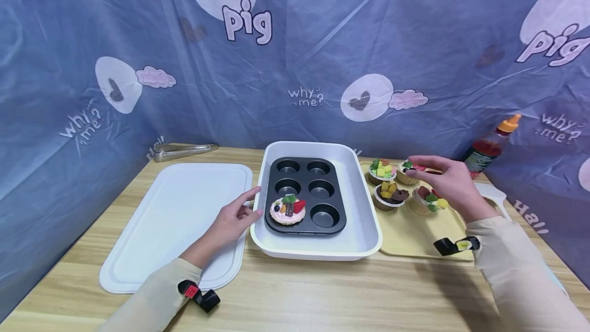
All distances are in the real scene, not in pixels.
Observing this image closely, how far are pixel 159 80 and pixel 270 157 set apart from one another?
34.0cm

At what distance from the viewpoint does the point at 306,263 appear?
424mm

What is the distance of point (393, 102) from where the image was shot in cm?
53.0

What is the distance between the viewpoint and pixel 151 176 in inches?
22.54

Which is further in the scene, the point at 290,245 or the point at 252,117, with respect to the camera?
the point at 252,117

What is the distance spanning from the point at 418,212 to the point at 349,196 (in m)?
0.164

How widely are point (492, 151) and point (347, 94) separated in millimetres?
411

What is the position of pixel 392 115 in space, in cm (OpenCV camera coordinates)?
(26.4, -14.6, 54.9)

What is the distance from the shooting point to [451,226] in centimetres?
48.6

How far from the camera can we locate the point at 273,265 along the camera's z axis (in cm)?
41.5

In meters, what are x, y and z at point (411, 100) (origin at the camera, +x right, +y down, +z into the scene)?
(0.298, -0.180, 0.526)

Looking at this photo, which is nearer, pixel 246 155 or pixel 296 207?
pixel 296 207

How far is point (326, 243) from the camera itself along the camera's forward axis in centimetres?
43.9

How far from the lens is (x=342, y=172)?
24.06 inches

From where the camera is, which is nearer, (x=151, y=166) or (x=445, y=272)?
(x=445, y=272)

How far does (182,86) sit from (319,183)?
1.424 feet

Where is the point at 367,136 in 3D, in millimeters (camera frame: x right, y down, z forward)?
(219, -93, 605)

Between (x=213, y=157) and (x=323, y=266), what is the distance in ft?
1.453

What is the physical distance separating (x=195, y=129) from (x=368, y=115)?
490 millimetres

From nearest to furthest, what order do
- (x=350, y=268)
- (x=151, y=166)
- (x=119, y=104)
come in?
1. (x=350, y=268)
2. (x=119, y=104)
3. (x=151, y=166)

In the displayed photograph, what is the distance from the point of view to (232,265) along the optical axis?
404 mm

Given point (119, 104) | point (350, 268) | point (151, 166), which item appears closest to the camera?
point (350, 268)

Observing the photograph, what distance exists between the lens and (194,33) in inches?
16.98
